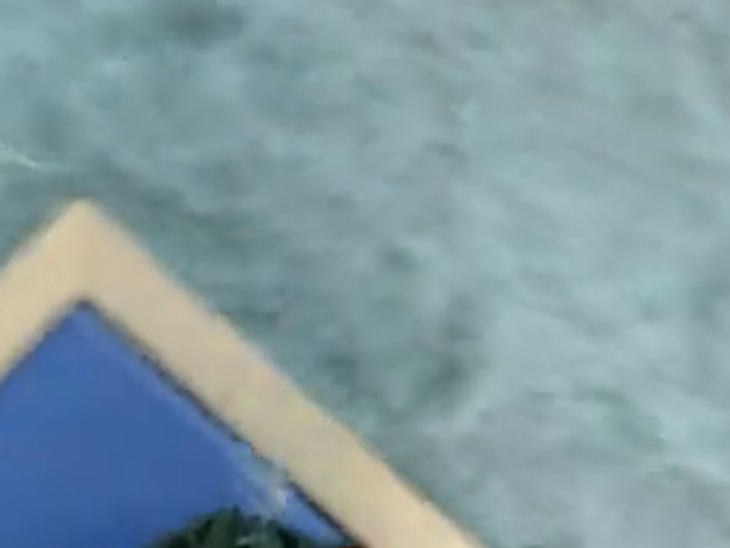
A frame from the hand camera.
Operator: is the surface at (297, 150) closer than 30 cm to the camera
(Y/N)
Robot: Y
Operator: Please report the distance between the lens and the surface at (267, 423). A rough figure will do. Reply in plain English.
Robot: Along the camera's viewing axis, the surface at (267, 423) is 13 cm out.
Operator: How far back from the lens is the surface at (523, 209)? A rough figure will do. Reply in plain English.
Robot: By my estimate, the surface at (523, 209) is 15 cm from the camera.
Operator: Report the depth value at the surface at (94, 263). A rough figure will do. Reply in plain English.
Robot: The z-distance from the camera to the surface at (94, 263) is 13 cm.
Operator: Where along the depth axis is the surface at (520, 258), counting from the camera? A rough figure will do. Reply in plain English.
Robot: Relative to the camera, the surface at (520, 258) sits at a depth of 15 cm.
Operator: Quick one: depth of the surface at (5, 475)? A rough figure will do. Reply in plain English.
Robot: The picture puts the surface at (5, 475) at a depth of 12 cm.
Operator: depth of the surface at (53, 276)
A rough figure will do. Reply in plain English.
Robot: By my estimate, the surface at (53, 276) is 13 cm from the camera.
